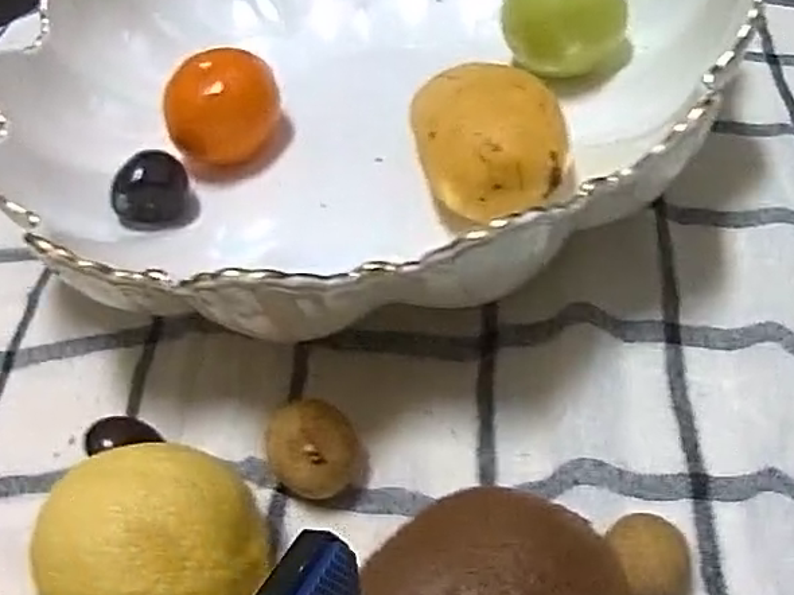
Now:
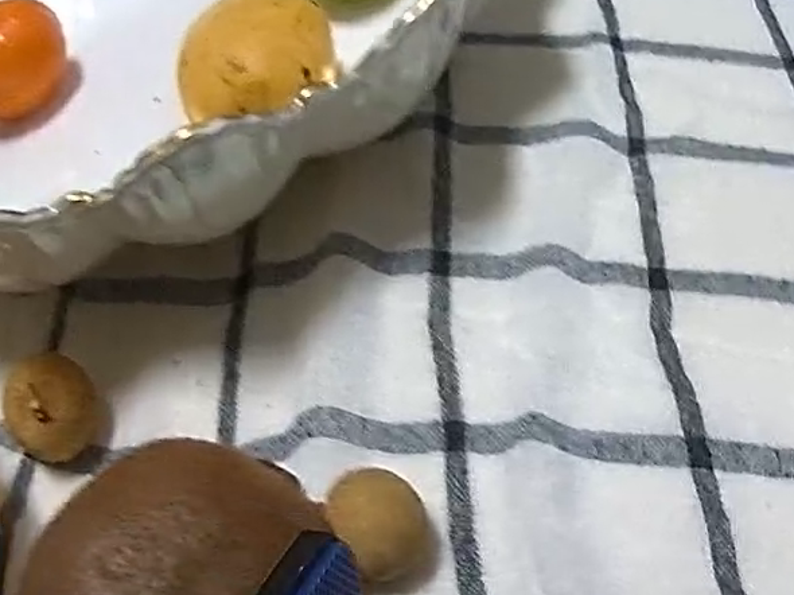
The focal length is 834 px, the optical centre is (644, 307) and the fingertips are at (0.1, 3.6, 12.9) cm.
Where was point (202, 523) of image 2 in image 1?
[537, 562]
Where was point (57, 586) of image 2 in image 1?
out of view
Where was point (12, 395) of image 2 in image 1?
[280, 437]
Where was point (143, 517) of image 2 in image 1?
[484, 557]
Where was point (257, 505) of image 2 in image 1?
[575, 546]
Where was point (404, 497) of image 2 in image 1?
[675, 538]
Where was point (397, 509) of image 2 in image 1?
[673, 548]
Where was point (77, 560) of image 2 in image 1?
out of view
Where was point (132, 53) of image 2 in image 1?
[344, 111]
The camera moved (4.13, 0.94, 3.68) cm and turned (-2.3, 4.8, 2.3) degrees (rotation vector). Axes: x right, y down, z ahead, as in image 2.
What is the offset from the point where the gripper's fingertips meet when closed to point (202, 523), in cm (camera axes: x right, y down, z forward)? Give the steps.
Same point in image 1: (537, 562)
Lens distortion: too large to triangulate
Depth by eye ≈ 12.1 cm
Right of the camera ≈ -7.3 cm
Down from the camera ≈ 3.6 cm
From the fingertips = (right, down, depth) - fingertips = (-7.3, 3.6, 12.1) - (0.1, 3.6, 12.9) = (-7.4, 0.0, -0.8) cm
Between the fingers? no
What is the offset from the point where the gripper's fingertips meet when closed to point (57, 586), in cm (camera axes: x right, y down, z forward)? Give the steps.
Same point in image 1: out of view, so can't triangulate
Depth by eye ≈ 11.0 cm
Right of the camera ≈ -10.0 cm
Down from the camera ≈ 4.8 cm
From the fingertips = (right, down, depth) - fingertips = (-10.0, 4.8, 11.0) - (0.1, 3.6, 12.9) = (-10.1, 1.2, -1.9) cm
Between the fingers? no
